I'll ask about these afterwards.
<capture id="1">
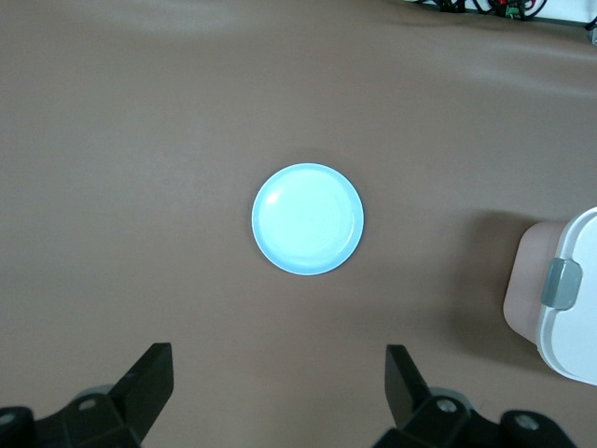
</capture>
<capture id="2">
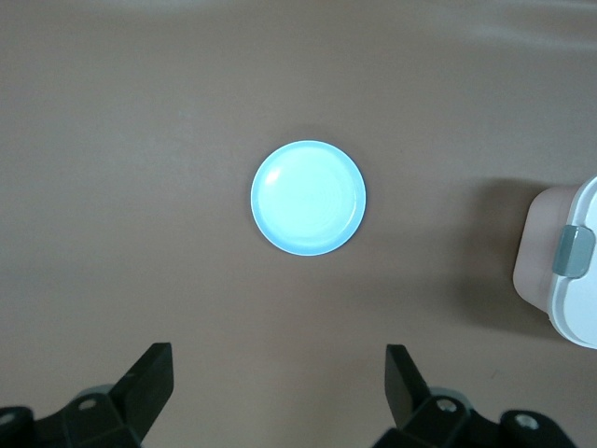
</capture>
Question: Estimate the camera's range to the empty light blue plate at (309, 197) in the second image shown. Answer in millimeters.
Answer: 598 mm

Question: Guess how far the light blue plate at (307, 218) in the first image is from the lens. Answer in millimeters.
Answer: 616 mm

